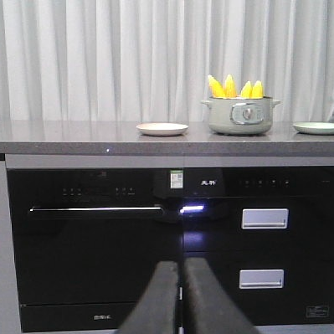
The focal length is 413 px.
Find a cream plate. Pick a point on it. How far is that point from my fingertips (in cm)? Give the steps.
Where the fingertips would meet: at (181, 285), depth ≈ 12.0 cm
Cream plate: at (163, 129), depth ≈ 147.5 cm
Forward = object depth - fingertip depth = 147.5 - 12.0 = 135.5 cm
Right of the fingertips ≈ -6.5 cm
Down from the fingertips ≈ -21.7 cm
Total distance = √(forward² + right² + down²) = √(135.5² + (-6.5)² + (-21.7)²) = 137.4 cm
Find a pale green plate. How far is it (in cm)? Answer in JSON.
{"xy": [320, 128], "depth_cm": 151.9}
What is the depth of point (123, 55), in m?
1.877
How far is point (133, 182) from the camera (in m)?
1.398
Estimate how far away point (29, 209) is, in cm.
138.6
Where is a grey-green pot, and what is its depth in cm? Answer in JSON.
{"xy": [240, 115], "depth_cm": 144.9}
